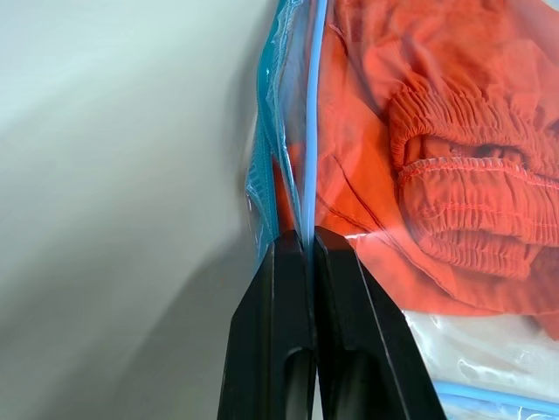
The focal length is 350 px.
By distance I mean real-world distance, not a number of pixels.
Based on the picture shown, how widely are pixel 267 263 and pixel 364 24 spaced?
0.374 ft

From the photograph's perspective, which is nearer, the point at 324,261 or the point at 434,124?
the point at 324,261

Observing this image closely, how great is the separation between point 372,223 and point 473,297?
0.150 feet

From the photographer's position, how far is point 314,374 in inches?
2.48

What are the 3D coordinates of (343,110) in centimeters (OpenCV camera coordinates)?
(2.5, -3.6, 12.6)

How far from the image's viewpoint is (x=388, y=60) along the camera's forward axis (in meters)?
0.136

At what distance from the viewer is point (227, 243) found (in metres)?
0.125

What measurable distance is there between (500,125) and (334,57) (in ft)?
0.225

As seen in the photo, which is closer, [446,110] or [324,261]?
[324,261]

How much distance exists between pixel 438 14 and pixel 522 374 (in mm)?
146

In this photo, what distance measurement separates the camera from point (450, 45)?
0.473 ft

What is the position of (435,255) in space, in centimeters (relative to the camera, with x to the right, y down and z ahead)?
(5.4, 1.6, 11.7)

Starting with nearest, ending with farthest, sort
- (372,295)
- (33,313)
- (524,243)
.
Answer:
(372,295)
(33,313)
(524,243)

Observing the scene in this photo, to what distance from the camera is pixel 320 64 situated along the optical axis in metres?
0.128

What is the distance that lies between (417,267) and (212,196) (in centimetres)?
7.7

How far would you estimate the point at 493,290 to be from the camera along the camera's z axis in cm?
12.3

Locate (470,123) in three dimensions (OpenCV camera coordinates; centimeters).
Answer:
(7.3, -3.2, 12.8)

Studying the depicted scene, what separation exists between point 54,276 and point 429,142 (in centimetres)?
13.1

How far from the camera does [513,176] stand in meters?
0.126

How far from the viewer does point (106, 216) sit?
0.115m

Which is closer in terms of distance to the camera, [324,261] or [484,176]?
[324,261]

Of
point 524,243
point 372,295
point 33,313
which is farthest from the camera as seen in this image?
point 524,243

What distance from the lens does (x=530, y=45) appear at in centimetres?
15.3
